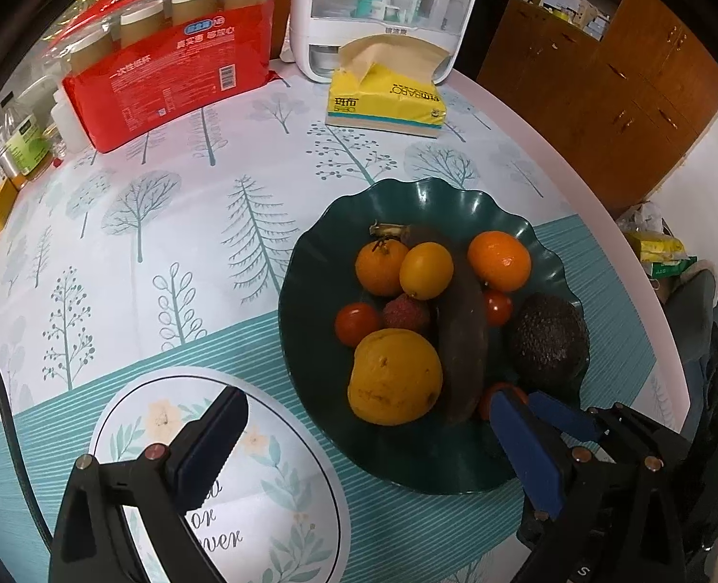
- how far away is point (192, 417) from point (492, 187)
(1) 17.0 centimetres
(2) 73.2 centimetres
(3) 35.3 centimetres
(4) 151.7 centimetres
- (3)
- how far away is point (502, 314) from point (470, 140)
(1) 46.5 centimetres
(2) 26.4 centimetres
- (2)
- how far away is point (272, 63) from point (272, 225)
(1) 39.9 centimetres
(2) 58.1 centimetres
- (1)
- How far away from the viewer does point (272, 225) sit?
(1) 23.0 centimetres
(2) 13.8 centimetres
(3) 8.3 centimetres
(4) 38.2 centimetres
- (1)
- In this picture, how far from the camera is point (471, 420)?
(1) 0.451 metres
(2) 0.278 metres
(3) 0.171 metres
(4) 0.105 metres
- (3)
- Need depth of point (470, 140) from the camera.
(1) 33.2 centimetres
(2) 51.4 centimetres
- (1)
